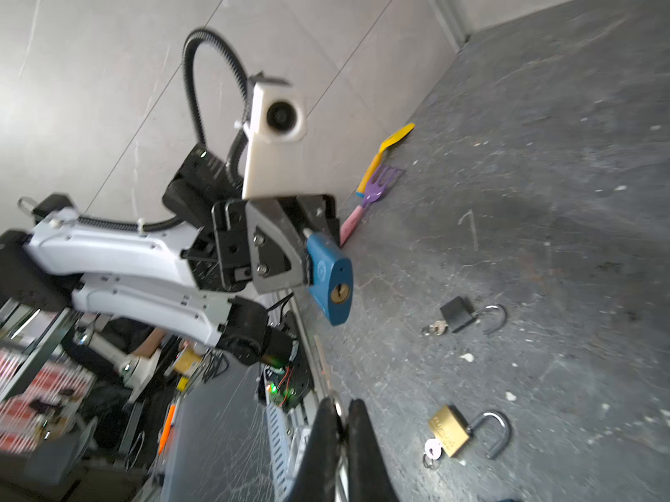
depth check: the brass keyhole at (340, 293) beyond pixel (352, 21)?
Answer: no
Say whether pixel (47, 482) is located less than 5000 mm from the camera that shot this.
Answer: yes
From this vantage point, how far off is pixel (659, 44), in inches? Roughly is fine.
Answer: about 12 in
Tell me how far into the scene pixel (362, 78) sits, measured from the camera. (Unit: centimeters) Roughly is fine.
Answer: about 70 cm
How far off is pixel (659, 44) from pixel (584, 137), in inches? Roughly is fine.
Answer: about 5 in
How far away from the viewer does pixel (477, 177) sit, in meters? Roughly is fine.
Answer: about 0.42 m
